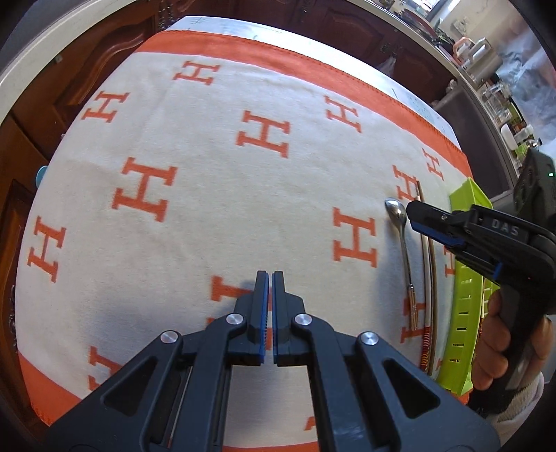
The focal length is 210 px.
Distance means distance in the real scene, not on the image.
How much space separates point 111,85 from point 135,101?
0.192ft

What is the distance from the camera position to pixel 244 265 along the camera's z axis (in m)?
0.141

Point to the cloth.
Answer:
[208,208]

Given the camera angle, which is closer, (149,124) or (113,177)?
(113,177)

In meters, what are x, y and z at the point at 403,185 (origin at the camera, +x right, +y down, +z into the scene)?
(0.152, -0.039, 0.213)

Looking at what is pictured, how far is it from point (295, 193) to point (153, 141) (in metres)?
0.126

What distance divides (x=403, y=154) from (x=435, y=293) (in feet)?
0.581

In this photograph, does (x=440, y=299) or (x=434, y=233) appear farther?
(x=440, y=299)

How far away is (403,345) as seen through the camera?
153 millimetres

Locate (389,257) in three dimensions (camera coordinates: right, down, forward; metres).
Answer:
(0.108, 0.036, 0.176)

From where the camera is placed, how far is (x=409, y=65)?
60.8 centimetres

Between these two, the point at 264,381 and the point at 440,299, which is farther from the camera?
the point at 440,299

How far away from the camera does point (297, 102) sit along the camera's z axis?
20.5cm

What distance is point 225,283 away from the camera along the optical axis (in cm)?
13.4

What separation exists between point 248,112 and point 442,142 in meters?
0.373

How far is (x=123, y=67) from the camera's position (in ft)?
0.541

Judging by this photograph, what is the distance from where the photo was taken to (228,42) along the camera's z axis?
8.65 inches

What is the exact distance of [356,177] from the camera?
7.59 inches
